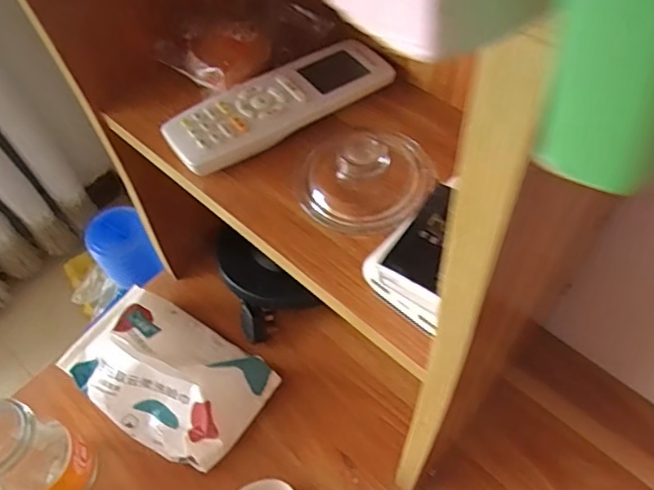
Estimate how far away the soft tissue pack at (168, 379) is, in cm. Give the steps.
Edges: (95, 322), (243, 433)
Actual span across the line of sight ≈ 16.8 cm
Span in the image = √((243 − 95)² + (433 − 322)²) = 185 px
Focal length ≈ 560 px
Depth = focal length × actual span ÷ span in the image = 560 × 16.8 ÷ 185 = 50.9 cm
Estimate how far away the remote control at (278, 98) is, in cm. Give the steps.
Edges: (175, 154), (384, 60)
Actual span across the line of sight ≈ 15.4 cm
Span in the image = √((384 − 175)² + (154 − 60)²) = 229 px
Depth = focal length × actual span ÷ span in the image = 560 × 15.4 ÷ 229 = 37.7 cm
